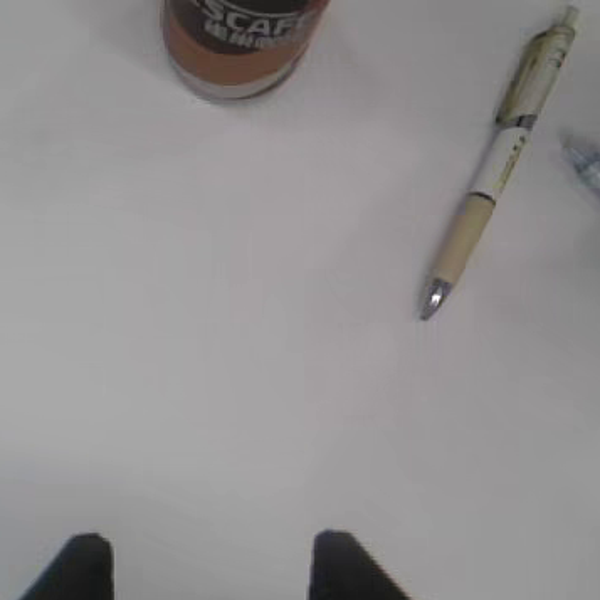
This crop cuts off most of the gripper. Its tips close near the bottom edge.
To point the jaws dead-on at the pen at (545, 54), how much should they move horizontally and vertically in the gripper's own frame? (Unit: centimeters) right by 13.8 cm and up by 7.3 cm
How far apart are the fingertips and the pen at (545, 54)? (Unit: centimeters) 30.7 cm
